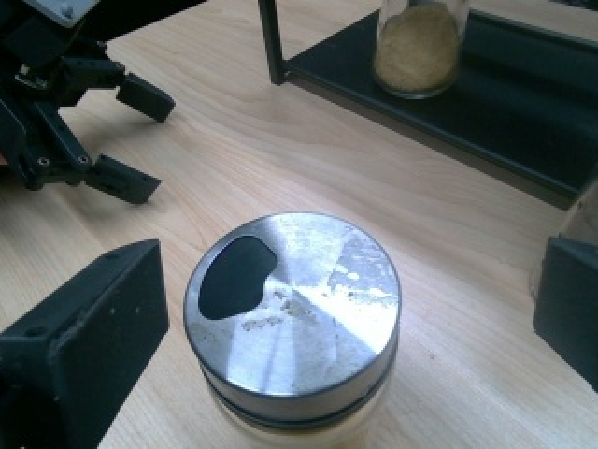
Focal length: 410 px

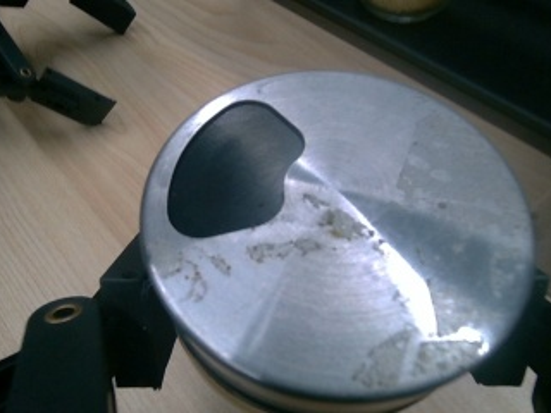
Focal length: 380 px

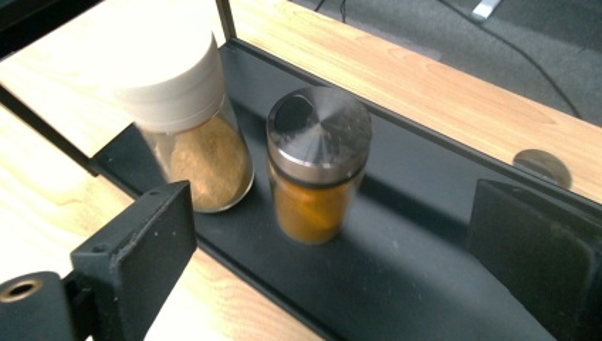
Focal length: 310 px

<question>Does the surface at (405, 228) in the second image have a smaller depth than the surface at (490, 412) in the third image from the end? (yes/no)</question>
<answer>yes</answer>
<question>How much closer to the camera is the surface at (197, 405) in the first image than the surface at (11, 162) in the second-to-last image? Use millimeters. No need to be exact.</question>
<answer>35</answer>
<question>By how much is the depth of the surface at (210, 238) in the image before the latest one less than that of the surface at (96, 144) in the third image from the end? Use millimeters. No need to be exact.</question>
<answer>231</answer>
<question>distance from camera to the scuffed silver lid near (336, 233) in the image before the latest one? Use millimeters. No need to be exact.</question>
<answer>77</answer>
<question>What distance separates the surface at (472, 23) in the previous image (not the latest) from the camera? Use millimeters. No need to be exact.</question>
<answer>281</answer>
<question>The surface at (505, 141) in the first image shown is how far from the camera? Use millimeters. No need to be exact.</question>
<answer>266</answer>
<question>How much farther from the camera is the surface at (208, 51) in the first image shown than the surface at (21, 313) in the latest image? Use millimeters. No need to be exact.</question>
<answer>350</answer>
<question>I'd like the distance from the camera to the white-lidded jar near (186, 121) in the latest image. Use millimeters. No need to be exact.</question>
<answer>163</answer>
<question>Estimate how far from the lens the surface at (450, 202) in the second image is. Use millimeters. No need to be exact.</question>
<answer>81</answer>
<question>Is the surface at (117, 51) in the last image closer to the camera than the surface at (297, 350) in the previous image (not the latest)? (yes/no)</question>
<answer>no</answer>
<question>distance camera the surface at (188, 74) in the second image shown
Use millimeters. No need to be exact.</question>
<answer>259</answer>
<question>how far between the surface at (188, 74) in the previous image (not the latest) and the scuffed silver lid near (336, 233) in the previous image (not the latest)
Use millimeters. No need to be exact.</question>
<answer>219</answer>
